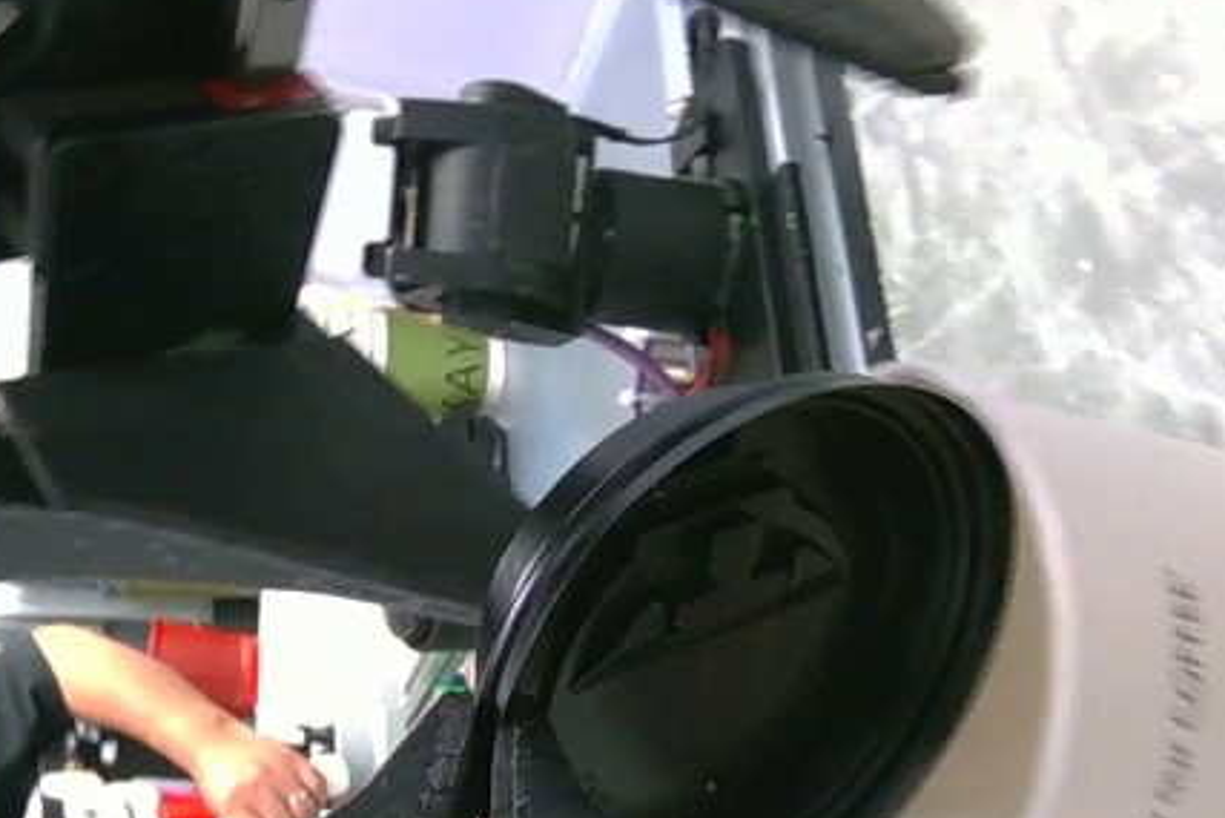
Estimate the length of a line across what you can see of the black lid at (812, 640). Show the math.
Physical size ≈ 6.3 cm
Endpoints: (594, 454), (939, 748)
Apparent size = √((939 − 594)² + (748 − 454)²) = 453 px
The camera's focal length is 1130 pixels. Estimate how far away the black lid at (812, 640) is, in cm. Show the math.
Distance from the camera = focal length × physical size / apparent size = 1130 × 6.3 / 453 = 15.7 cm
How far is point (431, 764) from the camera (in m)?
0.112
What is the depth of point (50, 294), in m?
0.159
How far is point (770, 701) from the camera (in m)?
0.169
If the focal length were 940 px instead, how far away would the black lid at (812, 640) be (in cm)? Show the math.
Distance from the camera = focal length × physical size / apparent size = 940 × 6.3 / 453 = 13.1 cm
